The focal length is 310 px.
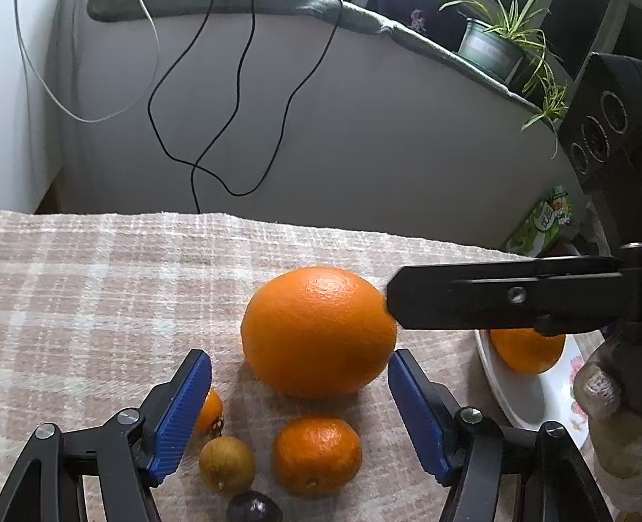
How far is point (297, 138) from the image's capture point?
0.484 meters

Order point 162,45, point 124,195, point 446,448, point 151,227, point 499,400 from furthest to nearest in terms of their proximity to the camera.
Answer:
1. point 124,195
2. point 162,45
3. point 151,227
4. point 499,400
5. point 446,448

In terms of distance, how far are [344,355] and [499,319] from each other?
0.230 ft

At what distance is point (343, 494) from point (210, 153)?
0.467 meters

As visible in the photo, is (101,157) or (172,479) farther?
(101,157)

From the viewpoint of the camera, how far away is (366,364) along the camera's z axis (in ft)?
0.441

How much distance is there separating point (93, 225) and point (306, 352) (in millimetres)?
176

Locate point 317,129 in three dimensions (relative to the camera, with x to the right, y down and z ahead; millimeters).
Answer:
(-3, -215, 480)

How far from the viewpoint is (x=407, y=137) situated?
0.534 m

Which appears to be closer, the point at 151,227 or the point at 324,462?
the point at 324,462

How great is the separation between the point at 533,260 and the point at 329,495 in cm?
13.9

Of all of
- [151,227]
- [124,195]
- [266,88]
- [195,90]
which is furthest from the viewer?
[124,195]

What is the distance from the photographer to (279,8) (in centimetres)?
31.0

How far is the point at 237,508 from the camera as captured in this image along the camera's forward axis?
0.097 m

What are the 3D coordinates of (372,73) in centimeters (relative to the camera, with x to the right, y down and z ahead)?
(8.5, -29.6, 42.4)

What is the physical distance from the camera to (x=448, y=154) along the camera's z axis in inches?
23.05

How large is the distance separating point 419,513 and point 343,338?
0.392 feet

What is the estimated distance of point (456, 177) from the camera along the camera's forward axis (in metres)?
0.644

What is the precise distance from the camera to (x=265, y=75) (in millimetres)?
379

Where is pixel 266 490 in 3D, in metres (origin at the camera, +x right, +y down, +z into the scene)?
(-0.024, 0.109, 0.117)

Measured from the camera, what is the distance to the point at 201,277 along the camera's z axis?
0.186 metres

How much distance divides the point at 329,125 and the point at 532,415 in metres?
0.480

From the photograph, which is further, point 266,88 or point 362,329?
point 266,88
